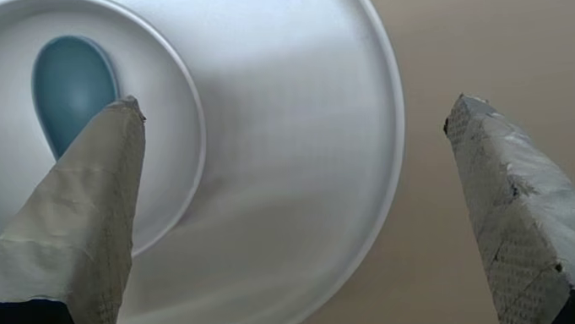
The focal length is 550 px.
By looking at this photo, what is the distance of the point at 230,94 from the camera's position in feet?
0.936

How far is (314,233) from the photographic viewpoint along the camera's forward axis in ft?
1.006

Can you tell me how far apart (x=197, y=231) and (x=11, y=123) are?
111 mm

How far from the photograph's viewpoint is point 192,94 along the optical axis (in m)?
0.223

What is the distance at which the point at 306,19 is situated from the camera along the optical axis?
28.0 centimetres

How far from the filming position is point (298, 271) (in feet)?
1.015

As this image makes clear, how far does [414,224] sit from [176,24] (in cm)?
17.3

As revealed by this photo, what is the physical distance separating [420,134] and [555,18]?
9.7 cm

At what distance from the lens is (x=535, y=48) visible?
0.311 meters

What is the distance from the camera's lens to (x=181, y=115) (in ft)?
0.851

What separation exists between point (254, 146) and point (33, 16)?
125 millimetres

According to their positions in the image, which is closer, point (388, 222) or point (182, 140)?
point (182, 140)

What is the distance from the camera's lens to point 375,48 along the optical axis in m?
0.283

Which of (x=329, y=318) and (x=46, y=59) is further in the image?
(x=329, y=318)

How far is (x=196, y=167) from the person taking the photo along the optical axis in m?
0.230

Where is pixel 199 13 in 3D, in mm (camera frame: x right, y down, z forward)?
(-44, -75, 273)

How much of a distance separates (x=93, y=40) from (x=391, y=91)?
0.151m

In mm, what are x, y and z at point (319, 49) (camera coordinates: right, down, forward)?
(16, -58, 284)

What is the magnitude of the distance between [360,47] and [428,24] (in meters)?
0.043

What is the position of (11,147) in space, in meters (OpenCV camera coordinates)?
(-0.141, -0.007, 0.271)

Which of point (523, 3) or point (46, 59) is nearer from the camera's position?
point (46, 59)
